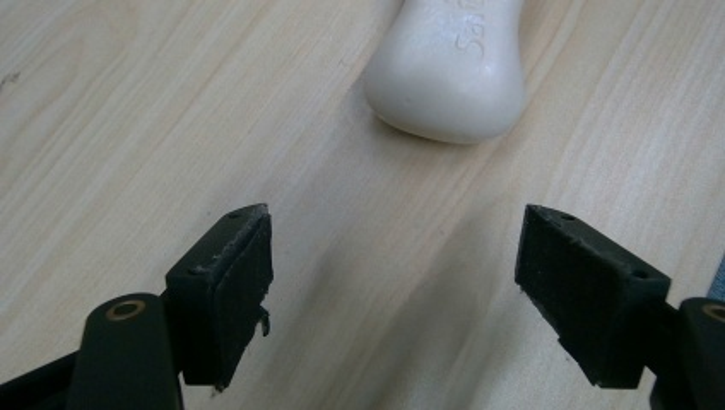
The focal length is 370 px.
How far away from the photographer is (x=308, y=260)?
0.131 m

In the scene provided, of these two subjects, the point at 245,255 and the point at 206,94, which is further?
the point at 206,94

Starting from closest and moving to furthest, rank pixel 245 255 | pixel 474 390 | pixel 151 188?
pixel 245 255 < pixel 474 390 < pixel 151 188

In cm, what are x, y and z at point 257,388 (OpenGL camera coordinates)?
(-3.5, -6.1, -12.3)

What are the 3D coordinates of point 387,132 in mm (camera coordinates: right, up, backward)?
(9, 27, -140)

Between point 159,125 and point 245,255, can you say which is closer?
point 245,255

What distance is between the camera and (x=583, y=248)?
0.244 ft

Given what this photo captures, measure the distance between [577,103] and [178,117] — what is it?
0.503ft

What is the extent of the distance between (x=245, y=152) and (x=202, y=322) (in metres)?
0.086

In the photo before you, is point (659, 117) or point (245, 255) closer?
point (245, 255)

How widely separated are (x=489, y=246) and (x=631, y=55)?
0.307ft

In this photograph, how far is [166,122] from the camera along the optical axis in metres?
0.146

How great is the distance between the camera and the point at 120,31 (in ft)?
0.513

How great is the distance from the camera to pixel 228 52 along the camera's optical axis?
15.1cm

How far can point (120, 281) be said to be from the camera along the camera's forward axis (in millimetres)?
133

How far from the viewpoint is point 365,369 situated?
0.401 ft

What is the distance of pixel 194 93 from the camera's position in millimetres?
148

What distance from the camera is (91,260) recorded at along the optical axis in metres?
0.136

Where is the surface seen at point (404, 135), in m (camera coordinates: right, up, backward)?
(0.016, 0.026, -0.139)

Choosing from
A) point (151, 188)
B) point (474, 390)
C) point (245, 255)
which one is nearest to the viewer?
point (245, 255)

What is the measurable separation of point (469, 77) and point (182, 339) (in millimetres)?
100

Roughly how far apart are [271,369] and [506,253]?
8.9cm

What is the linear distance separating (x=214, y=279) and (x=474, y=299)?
0.089 m
